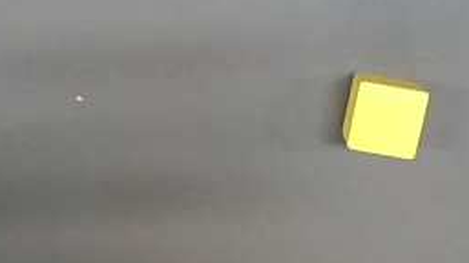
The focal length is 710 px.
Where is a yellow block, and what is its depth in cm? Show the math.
Pixel: (389, 106)
Endpoints: (378, 154), (392, 77)
Size in pixels = sqrt((392 - 378)^2 + (154 - 77)^2) = 78 px
True size: about 5.5 cm
Distance from the camera = focal length * true size / size in pixels = 710 * 5.5 / 78 = 50.1 cm
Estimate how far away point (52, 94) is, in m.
0.550
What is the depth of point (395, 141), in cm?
50.3
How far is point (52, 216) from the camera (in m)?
0.580
